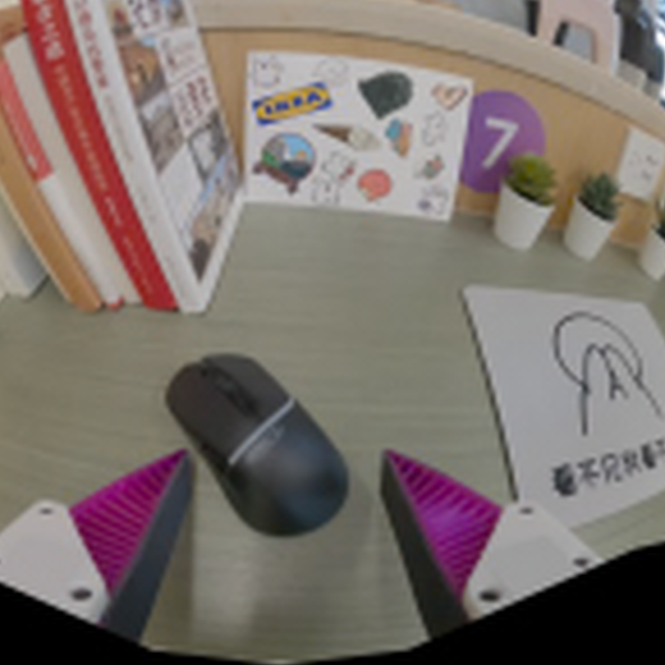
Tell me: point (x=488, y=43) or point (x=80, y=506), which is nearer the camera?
point (x=80, y=506)
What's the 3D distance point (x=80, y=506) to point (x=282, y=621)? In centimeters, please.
about 11.2 cm
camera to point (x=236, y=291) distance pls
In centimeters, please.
about 28.6 cm
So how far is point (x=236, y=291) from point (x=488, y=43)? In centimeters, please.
about 31.3 cm
